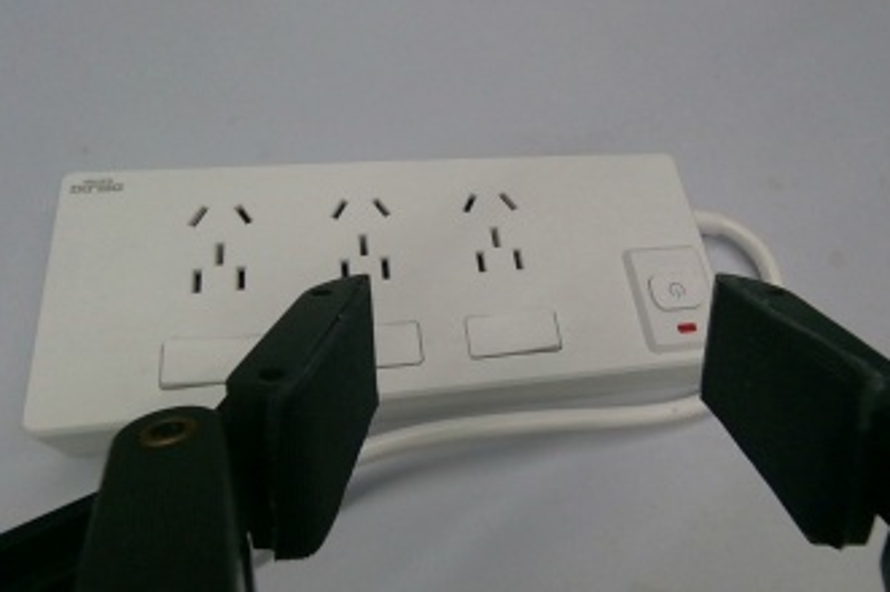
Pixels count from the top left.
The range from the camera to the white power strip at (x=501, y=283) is 18.9cm.
